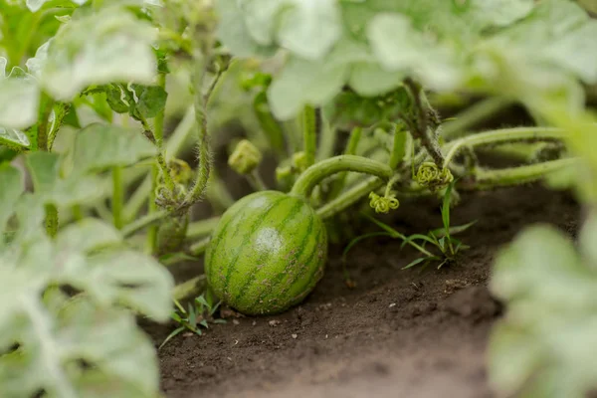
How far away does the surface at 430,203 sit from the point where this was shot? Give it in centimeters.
About 79 cm.

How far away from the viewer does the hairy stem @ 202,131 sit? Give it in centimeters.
About 54 cm.

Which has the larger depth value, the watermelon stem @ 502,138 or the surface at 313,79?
The watermelon stem @ 502,138.

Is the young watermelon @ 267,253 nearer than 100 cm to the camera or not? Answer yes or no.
Yes.

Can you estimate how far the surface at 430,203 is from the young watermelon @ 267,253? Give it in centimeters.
About 22 cm.

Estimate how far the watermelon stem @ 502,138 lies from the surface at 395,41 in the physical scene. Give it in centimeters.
About 21 cm.

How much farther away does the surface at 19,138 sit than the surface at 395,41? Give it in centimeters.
About 12 cm.

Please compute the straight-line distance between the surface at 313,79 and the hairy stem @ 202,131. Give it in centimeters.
About 9 cm.

